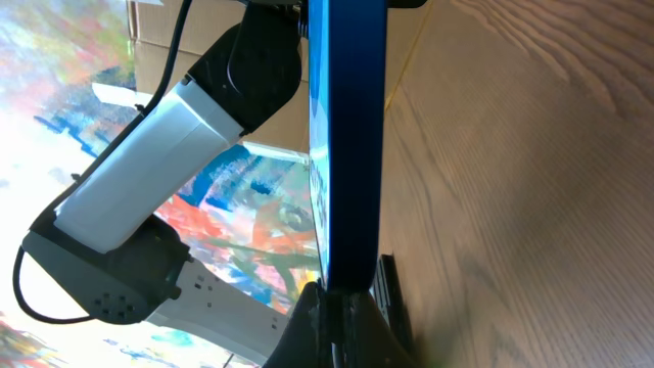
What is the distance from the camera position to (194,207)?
3.436 feet

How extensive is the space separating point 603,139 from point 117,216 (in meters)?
0.397

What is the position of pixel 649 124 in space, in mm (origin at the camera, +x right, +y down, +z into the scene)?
(224, -40, 227)

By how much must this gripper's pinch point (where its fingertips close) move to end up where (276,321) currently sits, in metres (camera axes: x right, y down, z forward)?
(-0.057, 0.133, 0.304)

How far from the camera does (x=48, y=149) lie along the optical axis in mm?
911

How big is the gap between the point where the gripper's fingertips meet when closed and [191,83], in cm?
18.6

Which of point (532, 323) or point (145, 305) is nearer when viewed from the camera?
point (532, 323)

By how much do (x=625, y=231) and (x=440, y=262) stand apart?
238 millimetres

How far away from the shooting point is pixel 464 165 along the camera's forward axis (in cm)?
43.9

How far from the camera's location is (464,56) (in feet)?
1.621

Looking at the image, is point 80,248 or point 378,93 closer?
point 378,93

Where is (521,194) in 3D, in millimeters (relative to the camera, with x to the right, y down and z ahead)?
(197, 13, 328)

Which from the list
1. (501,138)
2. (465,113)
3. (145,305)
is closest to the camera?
(145,305)

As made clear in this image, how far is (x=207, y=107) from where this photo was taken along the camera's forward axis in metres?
0.227

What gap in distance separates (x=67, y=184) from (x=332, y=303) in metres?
1.185

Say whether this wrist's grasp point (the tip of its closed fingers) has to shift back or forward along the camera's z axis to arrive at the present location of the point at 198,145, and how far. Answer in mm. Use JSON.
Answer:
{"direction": "forward", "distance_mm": 151}

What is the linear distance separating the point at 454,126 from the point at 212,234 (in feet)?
2.922

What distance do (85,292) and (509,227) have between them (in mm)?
400

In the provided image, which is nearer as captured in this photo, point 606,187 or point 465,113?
point 606,187

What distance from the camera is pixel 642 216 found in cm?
21.9

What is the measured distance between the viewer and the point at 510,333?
0.306 m

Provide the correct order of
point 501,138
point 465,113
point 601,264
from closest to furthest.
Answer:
point 601,264 < point 501,138 < point 465,113

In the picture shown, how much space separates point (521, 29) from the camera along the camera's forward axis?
0.378m

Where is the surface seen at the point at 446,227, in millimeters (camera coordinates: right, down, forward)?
(166, 62, 450)

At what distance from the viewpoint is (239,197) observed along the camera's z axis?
1021 mm

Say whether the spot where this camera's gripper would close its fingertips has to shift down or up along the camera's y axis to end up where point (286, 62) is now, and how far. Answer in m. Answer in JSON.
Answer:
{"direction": "up", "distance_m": 0.110}

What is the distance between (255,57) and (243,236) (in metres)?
0.980
